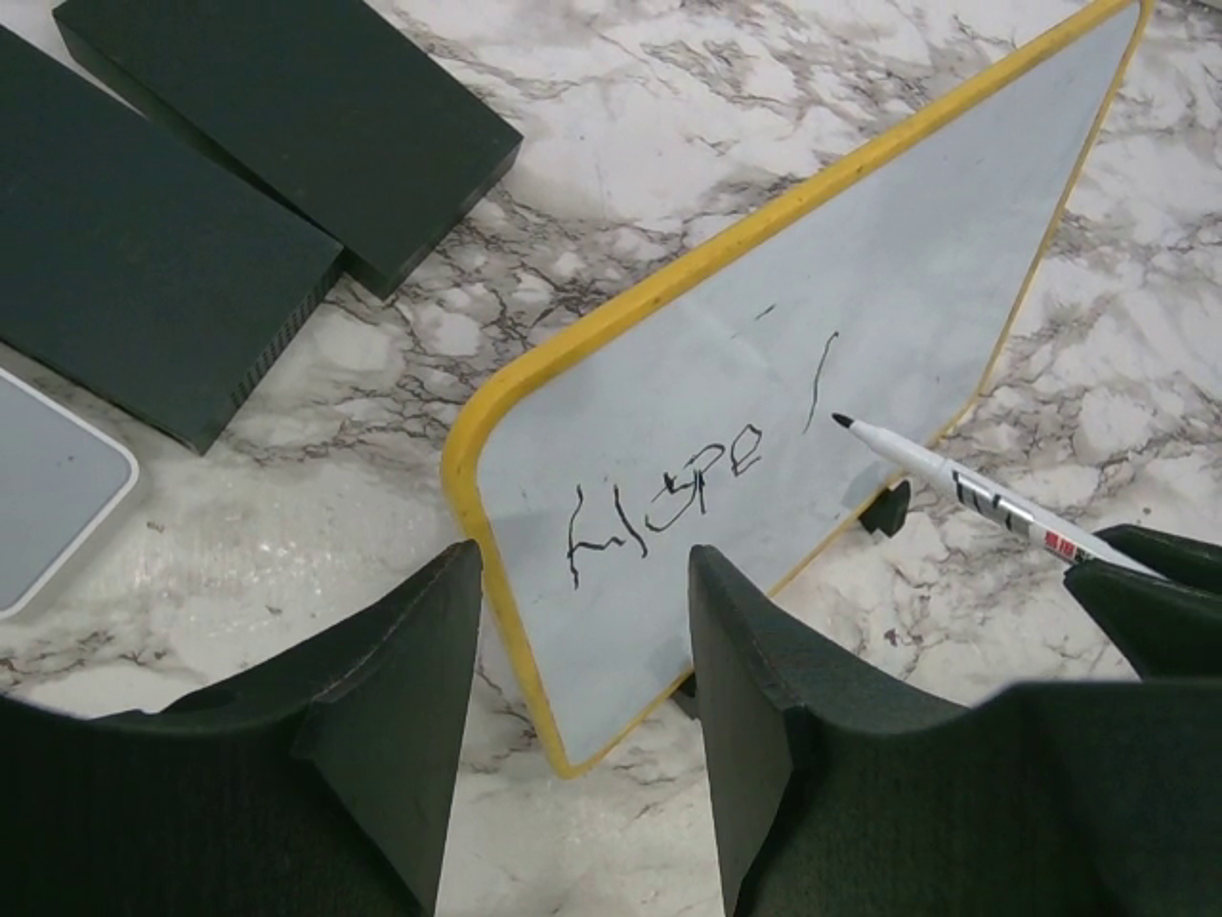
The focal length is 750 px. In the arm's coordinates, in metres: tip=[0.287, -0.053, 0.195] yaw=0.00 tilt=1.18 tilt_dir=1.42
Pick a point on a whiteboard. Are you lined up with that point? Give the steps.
Whiteboard: pixel (663, 428)
Going straight down, the gripper lands at: (532, 585)
Offset right in the image ≈ 0.028 m
Offset up in the image ≈ 0.039 m
Image right, in the arm's axes = (cos(yaw), sin(yaw)) = (cos(0.00), sin(0.00)) = (1.000, 0.000)
Image up, in the arm's axes = (-sin(yaw), cos(yaw)) = (0.000, 1.000)
Move = offset right · image right + offset up · image up = 0.028 · (1.000, 0.000) + 0.039 · (0.000, 1.000) = (0.028, 0.039) m
Target = tip + move = (0.287, -0.053) + (0.028, 0.039) = (0.315, -0.014) m
Distance to move = √(0.028² + 0.039²) = 0.048 m
Lined up (within 0.02 m)? 0.048 ≥ 0.02, so no
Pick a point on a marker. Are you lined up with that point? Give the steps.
Marker: pixel (1003, 507)
Going straight down, the gripper lands at: (532, 585)
Offset right in the image ≈ 0.131 m
Offset up in the image ≈ 0.025 m
Image right, in the arm's axes = (cos(yaw), sin(yaw)) = (cos(0.00), sin(0.00)) = (1.000, 0.000)
Image up, in the arm's axes = (-sin(yaw), cos(yaw)) = (0.000, 1.000)
Move = offset right · image right + offset up · image up = 0.131 · (1.000, 0.000) + 0.025 · (0.000, 1.000) = (0.131, 0.025) m
Target = tip + move = (0.287, -0.053) + (0.131, 0.025) = (0.418, -0.028) m
Distance to move = √(0.131² + 0.025²) = 0.133 m
Lined up (within 0.02 m)? 0.133 ≥ 0.02, so no
